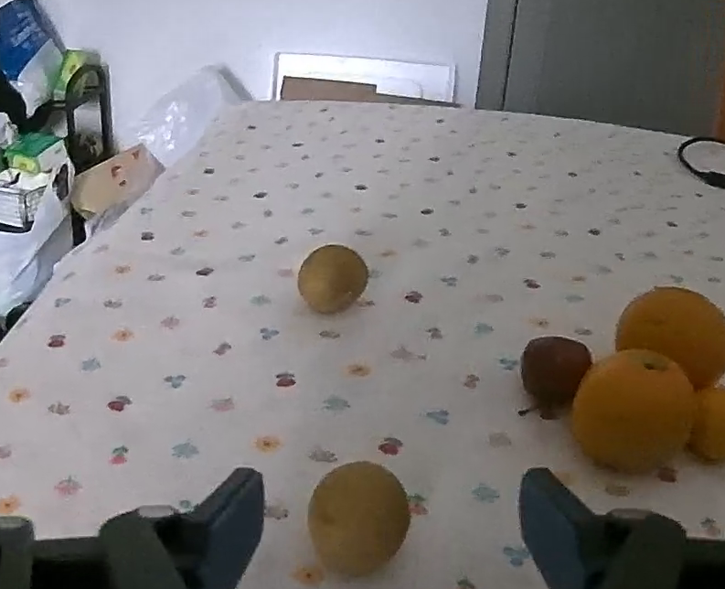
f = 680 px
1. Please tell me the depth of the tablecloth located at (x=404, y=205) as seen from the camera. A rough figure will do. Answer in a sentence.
The camera is 36 cm from the tablecloth located at (x=404, y=205).
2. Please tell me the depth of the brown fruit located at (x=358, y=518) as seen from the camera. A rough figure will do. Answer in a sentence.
The camera is 16 cm from the brown fruit located at (x=358, y=518).
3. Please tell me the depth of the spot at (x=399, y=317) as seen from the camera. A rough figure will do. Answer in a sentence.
The camera is 27 cm from the spot at (x=399, y=317).
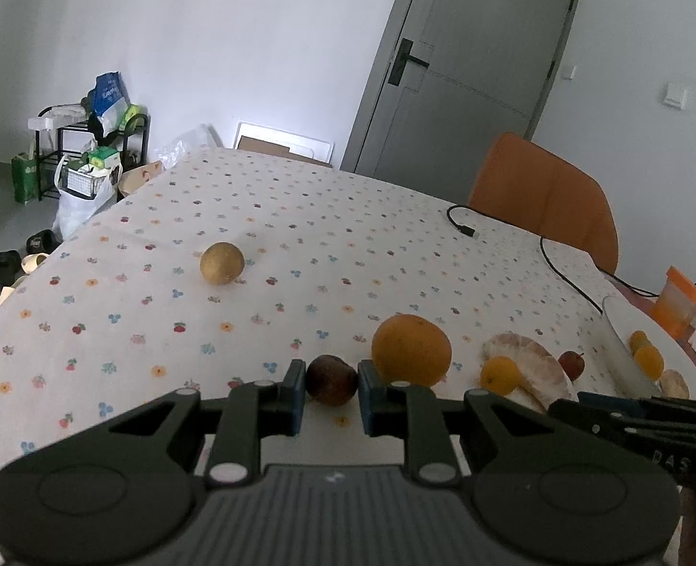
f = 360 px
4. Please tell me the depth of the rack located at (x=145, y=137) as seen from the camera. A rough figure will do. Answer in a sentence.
The camera is 149 cm from the rack located at (x=145, y=137).
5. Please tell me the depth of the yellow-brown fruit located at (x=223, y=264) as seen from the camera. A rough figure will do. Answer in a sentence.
The camera is 20 cm from the yellow-brown fruit located at (x=223, y=264).
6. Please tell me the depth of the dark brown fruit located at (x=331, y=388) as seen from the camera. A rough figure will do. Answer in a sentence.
The camera is 14 cm from the dark brown fruit located at (x=331, y=388).
